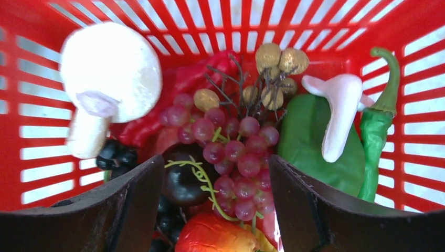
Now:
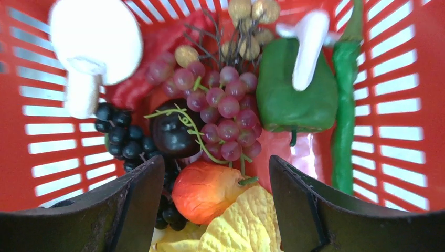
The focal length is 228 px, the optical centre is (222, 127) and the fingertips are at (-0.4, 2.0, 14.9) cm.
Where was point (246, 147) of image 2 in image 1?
[262, 206]
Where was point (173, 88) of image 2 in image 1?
[189, 135]
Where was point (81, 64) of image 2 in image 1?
[91, 103]
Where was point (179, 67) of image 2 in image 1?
[198, 113]
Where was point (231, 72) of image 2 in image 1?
[252, 123]
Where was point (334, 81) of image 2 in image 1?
[362, 151]
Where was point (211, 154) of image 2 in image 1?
[223, 212]
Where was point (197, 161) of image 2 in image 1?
[206, 215]
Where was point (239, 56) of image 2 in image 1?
[261, 105]
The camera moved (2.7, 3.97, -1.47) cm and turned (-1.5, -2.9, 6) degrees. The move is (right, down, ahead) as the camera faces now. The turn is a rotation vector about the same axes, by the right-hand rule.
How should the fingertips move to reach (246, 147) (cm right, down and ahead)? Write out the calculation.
Match in image 1: (262, 206)
Lens distortion: small
With the camera's turn undone = (262, 206) rotated by (1.5, 2.9, -6) degrees = (281, 195)
Parallax in y = 195 - 147 = 48 px
Pixels from centre = 195 - 127 = 68 px
Depth = (focal length * move down - pixels from centre * move ahead) / parallax = (228 * 3.97 - 68 * (-1.47)) / 48 = (905.16 - (-99.96)) / 48 = 1005.12 / 48 = 20.9 cm
Right of the camera = (x - centre x) * depth / focal length = (246 - 222) * 20.9 / 228 = 2.2 cm
Down from the camera = (y - centre y) * depth / focal length = (147 - 127) * 20.9 / 228 = 1.8 cm
Offset = (right, down, depth) - fingertips = (2.2, 1.8, 20.9) - (-0.4, 2.0, 14.9) = (2.6, -0.2, 6.0) cm
Would closing now pinch that exact spot? no
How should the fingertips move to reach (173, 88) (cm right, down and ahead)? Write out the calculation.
Match in image 1: (189, 135)
Lens distortion: small
With the camera's turn undone = (189, 135) rotated by (1.5, 2.9, -6) degrees = (201, 132)
Parallax in y = 132 - 88 = 44 px
Pixels from centre = 132 - 127 = 5 px
Depth = (focal length * move down - pixels from centre * move ahead) / parallax = (228 * 3.97 - 5 * (-1.47)) / 44 = (905.16 - (-7.35)) / 44 = 912.51 / 44 = 20.7 cm
Right of the camera = (x - centre x) * depth / focal length = (173 - 222) * 20.7 / 228 = -4.4 cm
Down from the camera = (y - centre y) * depth / focal length = (88 - 127) * 20.7 / 228 = -3.5 cm
Offset = (right, down, depth) - fingertips = (-4.4, -3.5, 20.7) - (-0.4, 2.0, 14.9) = (-4.0, -5.5, 5.8) cm
Would closing now pinch that exact spot? no
